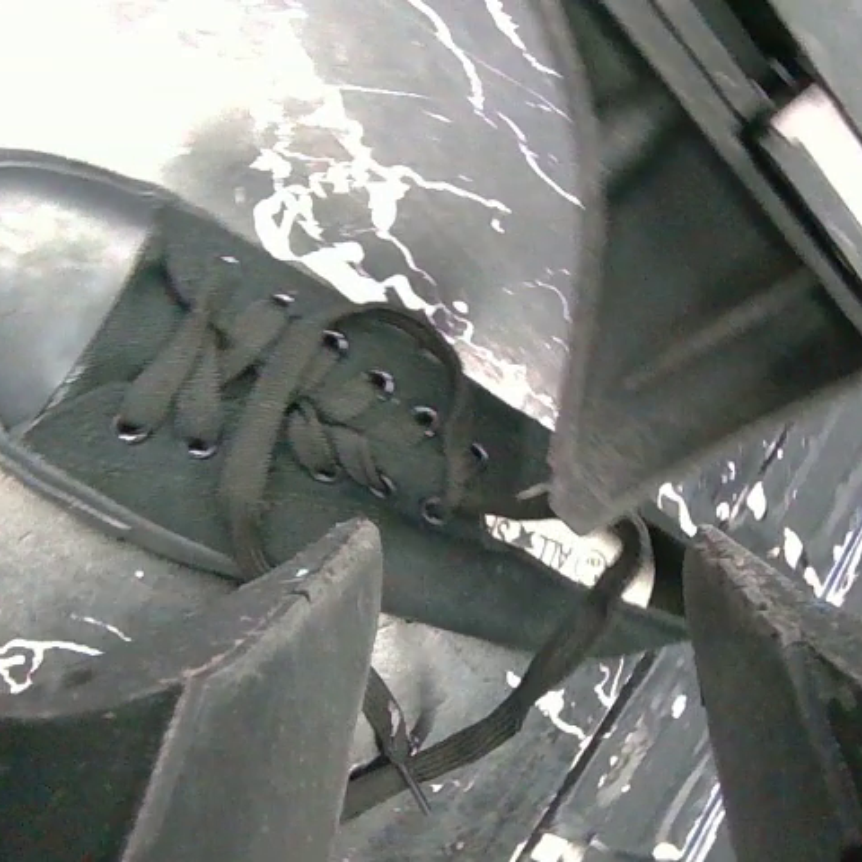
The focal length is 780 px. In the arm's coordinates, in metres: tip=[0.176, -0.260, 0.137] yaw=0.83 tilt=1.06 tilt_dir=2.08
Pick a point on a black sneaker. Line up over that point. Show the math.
Black sneaker: at (234, 412)
Where the gripper would land: (407, 526)
Offset right in the picture: about -0.044 m
Offset up in the picture: about 0.029 m
Picture right, in the arm's axes = (cos(yaw), sin(yaw)) = (cos(0.83), sin(0.83)) = (0.675, 0.738)
Picture up, in the arm's axes = (-sin(yaw), cos(yaw)) = (-0.738, 0.675)
Move = offset right * picture right + offset up * picture up = -0.044 * (0.675, 0.738) + 0.029 * (-0.738, 0.675) = (-0.051, -0.013) m
Goal = tip + move = (0.176, -0.260) + (-0.051, -0.013) = (0.125, -0.273) m
Length of the move = sqrt((-0.051)^2 + (-0.013)^2) = 0.053 m
Already lined up (within 0.02 m)? 0.053 >= 0.02, so no
